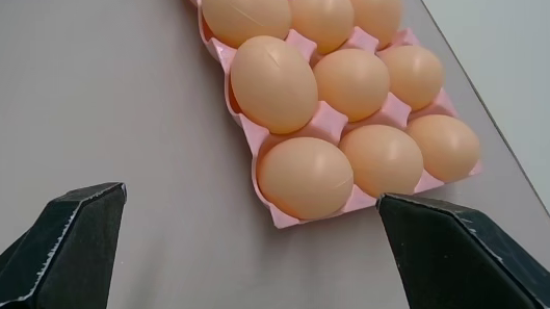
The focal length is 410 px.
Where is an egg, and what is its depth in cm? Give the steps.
Position in the image: (305, 173)
Opposite edges: (257, 178), (352, 178)
Apparent span = 352 − 257 = 95 px
Physical span ≈ 4.4 cm
Depth = focal length × physical span ÷ apparent span = 410 × 4.4 ÷ 95 = 19.0 cm
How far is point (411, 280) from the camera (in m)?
0.089
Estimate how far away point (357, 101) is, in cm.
21.1
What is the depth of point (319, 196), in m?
0.182
